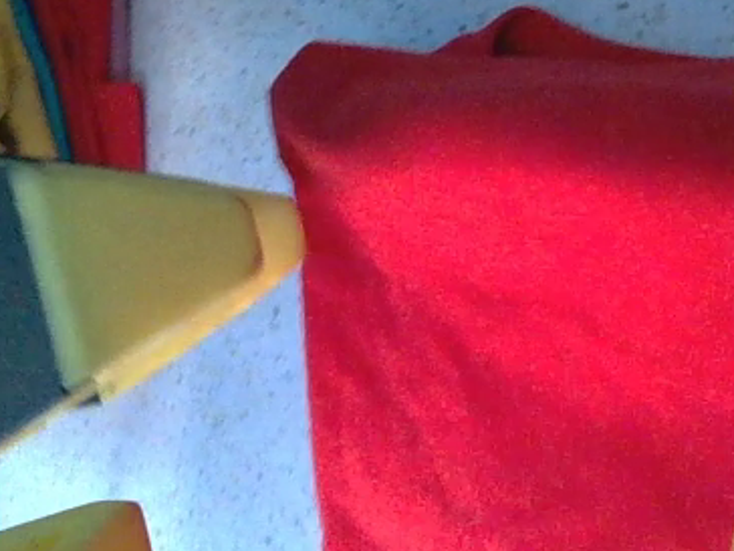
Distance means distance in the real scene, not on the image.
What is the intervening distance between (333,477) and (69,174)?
0.564 feet

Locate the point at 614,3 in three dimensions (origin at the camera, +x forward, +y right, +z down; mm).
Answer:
(212, 69, -76)

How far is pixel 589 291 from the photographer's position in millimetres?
184

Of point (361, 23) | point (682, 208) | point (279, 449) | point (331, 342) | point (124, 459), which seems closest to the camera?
point (682, 208)

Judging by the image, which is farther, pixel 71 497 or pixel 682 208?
pixel 71 497

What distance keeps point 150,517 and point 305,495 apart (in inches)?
5.87

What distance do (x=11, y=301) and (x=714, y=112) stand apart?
13.0 cm

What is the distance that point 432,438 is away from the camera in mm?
234

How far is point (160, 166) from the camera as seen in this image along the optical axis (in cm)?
41.0

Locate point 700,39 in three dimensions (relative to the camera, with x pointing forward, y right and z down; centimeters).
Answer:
(19.4, 8.6, -6.1)

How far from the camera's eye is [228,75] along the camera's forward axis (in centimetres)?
35.9

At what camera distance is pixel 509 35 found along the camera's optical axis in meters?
0.228

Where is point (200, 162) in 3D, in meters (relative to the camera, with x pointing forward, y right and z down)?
(0.382, -0.079, -0.054)

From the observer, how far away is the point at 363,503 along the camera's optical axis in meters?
0.259

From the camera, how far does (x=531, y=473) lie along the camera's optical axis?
0.685 ft

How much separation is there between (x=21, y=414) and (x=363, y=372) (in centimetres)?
14.1

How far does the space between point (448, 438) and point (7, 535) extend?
0.157 metres

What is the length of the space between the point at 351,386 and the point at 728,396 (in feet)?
0.408

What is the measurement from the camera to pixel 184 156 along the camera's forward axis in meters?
0.393

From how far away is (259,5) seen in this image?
33.8 centimetres

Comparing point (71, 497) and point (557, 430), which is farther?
point (71, 497)

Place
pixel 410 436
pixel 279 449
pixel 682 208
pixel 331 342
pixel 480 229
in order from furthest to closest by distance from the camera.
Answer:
pixel 279 449 → pixel 331 342 → pixel 410 436 → pixel 480 229 → pixel 682 208

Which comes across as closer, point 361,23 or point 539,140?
point 539,140
